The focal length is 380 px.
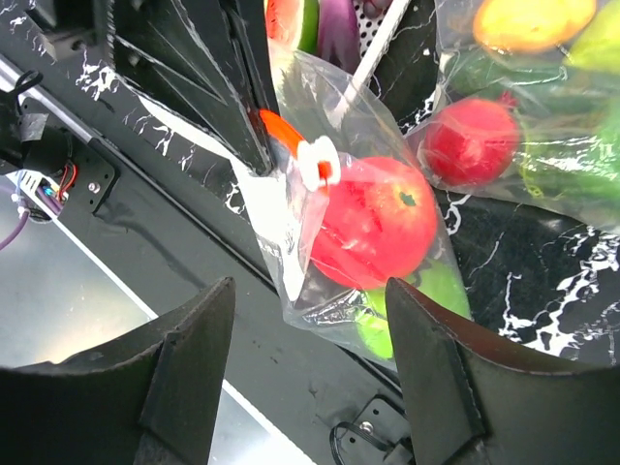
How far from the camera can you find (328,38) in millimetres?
371

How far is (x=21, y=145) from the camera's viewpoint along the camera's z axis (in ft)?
1.43

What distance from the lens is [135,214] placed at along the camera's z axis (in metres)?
0.48

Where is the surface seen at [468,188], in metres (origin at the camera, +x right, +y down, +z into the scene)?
(0.132, -0.041, 0.322)

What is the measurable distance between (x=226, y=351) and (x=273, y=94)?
0.11m

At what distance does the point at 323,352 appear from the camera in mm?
408

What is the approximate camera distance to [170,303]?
462 mm

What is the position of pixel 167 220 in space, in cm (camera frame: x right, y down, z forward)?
(-18.2, -2.0, 46.8)

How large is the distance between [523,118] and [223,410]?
1.396 feet

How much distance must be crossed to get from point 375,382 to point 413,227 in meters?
0.24

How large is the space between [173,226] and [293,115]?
0.964 feet

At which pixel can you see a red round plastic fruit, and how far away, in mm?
(373, 223), 208 mm

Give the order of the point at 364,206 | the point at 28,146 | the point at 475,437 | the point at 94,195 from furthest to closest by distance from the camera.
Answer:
the point at 94,195, the point at 28,146, the point at 364,206, the point at 475,437

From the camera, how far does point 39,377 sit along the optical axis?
44 millimetres

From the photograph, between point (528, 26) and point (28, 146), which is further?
point (28, 146)

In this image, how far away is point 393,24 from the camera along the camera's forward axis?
1.030 ft

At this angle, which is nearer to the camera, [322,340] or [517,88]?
[517,88]

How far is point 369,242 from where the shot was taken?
8.29 inches
